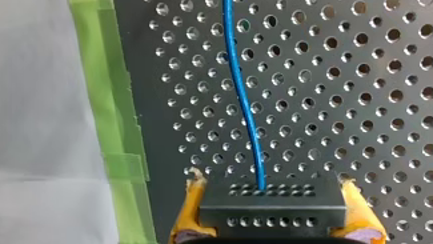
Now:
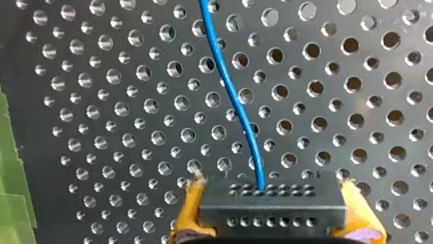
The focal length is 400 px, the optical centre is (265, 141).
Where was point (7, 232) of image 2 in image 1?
[123, 185]
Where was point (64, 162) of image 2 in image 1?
[175, 127]
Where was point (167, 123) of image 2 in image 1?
[264, 96]
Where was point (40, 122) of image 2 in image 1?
[158, 95]
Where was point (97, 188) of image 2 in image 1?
[202, 149]
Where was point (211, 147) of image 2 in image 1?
[300, 116]
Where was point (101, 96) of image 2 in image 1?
[210, 74]
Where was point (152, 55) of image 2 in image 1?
[255, 40]
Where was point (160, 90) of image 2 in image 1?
[260, 69]
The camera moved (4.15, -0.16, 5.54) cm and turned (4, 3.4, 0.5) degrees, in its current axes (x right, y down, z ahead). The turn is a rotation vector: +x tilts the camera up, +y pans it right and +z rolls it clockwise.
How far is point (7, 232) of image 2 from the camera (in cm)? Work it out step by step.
Same point in image 1: (123, 185)
Lens distortion: small
Without the rotation = (123, 185) rotated by (-4, -3.4, -0.5) degrees = (95, 216)
Shift in x = 95 − 7 = 88 px
Pixels from centre = 95 − 265 = -170 px
Depth = (focal length × move right − pixels from centre × move ahead) / shift = (400 × 4.15 − (-170) × 5.54) / 88 = (1660 − (-941.8)) / 88 = 2601.8 / 88 = 29.6 cm
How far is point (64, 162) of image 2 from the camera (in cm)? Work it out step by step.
Same point in image 1: (175, 127)
Lens distortion: small
Without the rotation = (175, 127) rotated by (-4, -3.4, -0.5) degrees = (150, 156)
Shift in x = 150 − 64 = 86 px
Pixels from centre = 150 − 265 = -115 px
Depth = (focal length × move right − pixels from centre × move ahead) / shift = (400 × 4.15 − (-115) × 5.54) / 86 = (1660 − (-637.1)) / 86 = 2297.1 / 86 = 26.7 cm
